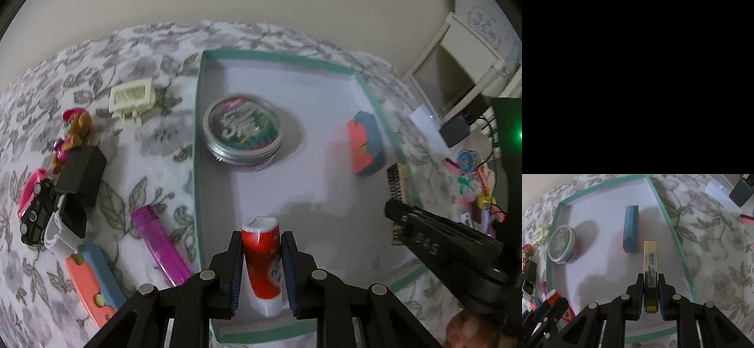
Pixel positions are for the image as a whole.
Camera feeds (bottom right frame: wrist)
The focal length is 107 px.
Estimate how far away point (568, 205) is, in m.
0.199
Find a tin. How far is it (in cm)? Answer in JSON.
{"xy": [561, 246], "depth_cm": 13.9}
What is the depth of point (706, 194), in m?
0.221
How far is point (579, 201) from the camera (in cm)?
20.5
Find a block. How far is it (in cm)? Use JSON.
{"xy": [631, 228], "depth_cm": 13.2}
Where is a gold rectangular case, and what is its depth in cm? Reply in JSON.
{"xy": [651, 265], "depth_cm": 11.2}
